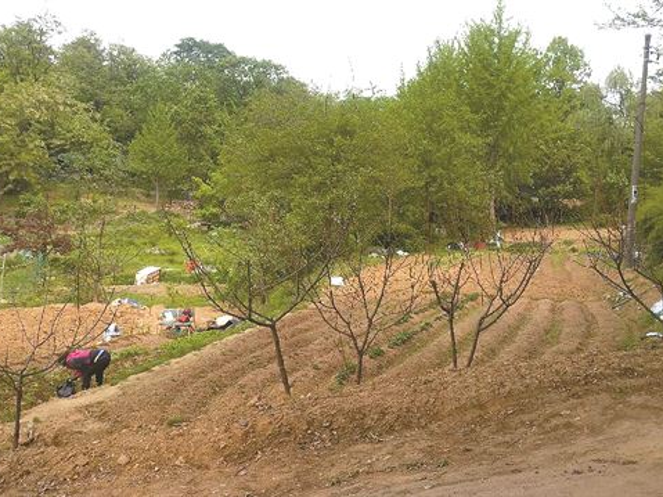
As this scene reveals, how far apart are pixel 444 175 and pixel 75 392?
17.4 metres

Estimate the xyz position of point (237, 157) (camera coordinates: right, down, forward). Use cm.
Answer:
(-377, -368, 2572)

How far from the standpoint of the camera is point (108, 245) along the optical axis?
21.5 meters

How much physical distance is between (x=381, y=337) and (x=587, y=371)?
485 centimetres

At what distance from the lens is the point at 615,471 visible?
483 cm

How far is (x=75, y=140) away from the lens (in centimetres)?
3962

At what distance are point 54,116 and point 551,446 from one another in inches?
1534

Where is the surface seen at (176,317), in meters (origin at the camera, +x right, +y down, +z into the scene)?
(-3.61, 1.62, 15.00)

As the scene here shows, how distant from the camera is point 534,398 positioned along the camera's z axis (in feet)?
22.2

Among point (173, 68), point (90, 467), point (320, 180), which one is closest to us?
point (90, 467)

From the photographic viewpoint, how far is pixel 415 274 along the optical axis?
18022 mm

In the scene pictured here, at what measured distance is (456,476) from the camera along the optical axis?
5.37 m

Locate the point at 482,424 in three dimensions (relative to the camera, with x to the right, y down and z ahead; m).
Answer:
(1.56, 1.81, 6.49)

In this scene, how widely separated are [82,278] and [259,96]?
16.2m

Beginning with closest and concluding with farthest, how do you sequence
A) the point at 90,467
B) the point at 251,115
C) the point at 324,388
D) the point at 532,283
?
the point at 90,467
the point at 324,388
the point at 532,283
the point at 251,115

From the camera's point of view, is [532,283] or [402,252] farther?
[402,252]

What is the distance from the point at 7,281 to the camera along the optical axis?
70.3 ft

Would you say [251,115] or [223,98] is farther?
[223,98]

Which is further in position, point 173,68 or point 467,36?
point 173,68

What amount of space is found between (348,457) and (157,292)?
1484 centimetres

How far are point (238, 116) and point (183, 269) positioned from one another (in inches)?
799

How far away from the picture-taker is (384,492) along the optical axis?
5287 millimetres

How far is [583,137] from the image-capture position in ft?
117
